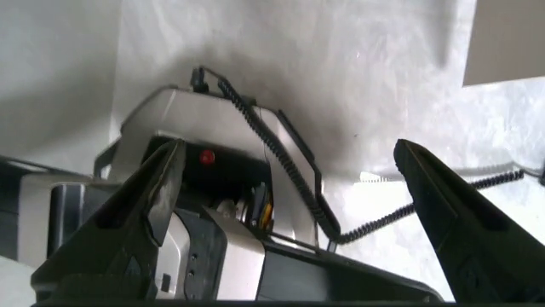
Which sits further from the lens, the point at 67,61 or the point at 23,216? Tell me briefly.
Farther: the point at 67,61
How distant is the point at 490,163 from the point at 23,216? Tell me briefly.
Looks like 94.2 cm.
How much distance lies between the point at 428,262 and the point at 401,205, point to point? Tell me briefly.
Roughly 17.7 cm.
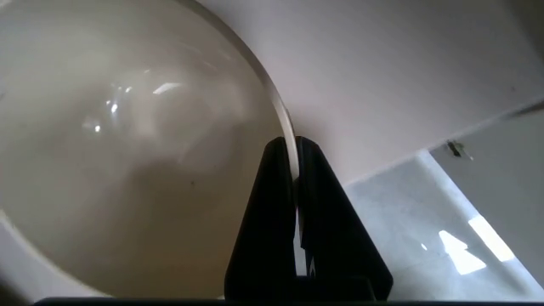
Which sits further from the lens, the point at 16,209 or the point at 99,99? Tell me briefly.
Farther: the point at 99,99
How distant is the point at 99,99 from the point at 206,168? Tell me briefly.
Looks like 8.1 cm.
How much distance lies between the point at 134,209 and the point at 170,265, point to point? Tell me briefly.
Roughly 4.6 cm.
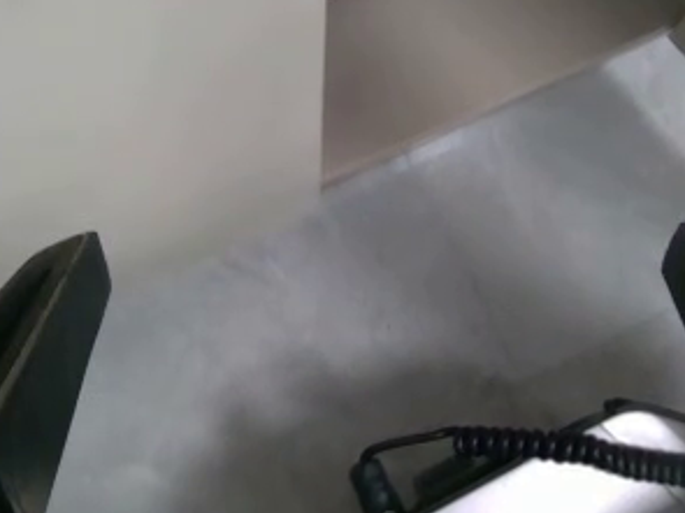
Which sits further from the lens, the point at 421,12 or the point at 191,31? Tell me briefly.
Farther: the point at 421,12
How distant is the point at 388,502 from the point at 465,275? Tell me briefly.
Looks like 30.6 cm.
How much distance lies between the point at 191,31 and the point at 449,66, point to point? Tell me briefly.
Roughly 39.3 cm.
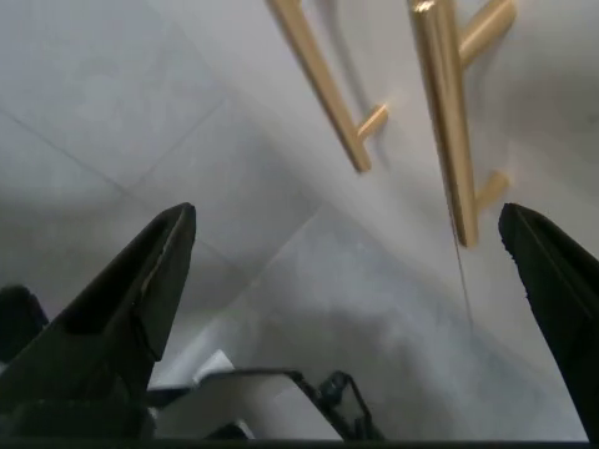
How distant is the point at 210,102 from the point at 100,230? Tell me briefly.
Looks like 26.2 cm.
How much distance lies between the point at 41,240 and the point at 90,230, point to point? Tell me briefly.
Roughly 6.4 cm.
